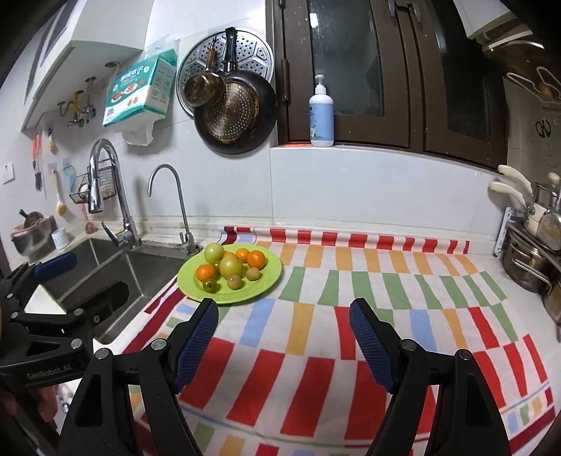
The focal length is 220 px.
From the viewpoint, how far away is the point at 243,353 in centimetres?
27.1

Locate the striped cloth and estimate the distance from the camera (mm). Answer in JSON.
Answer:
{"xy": [343, 330], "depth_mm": 302}

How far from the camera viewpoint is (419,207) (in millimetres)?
476

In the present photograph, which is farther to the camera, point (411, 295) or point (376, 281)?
point (376, 281)

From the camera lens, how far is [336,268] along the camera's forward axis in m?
0.457

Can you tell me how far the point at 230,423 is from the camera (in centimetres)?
17.4

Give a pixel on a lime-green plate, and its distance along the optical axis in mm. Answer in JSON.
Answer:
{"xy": [271, 272], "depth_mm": 429}

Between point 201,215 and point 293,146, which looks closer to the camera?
point 293,146

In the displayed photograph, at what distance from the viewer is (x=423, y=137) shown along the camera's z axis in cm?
45.3

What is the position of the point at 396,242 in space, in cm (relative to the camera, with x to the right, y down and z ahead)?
(29.2, 0.3, 50.6)

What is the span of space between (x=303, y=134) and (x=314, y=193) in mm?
170

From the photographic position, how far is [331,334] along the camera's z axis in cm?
29.8

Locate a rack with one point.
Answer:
(506, 229)

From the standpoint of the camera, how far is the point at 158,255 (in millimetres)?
574

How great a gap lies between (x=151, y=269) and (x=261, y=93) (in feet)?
1.718

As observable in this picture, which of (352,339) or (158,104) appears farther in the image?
(158,104)

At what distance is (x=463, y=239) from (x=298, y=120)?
22.61 inches

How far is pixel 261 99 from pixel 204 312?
1.556 feet

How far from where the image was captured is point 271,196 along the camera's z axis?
0.557m

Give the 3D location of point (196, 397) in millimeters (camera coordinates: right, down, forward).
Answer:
(-108, 193, 200)
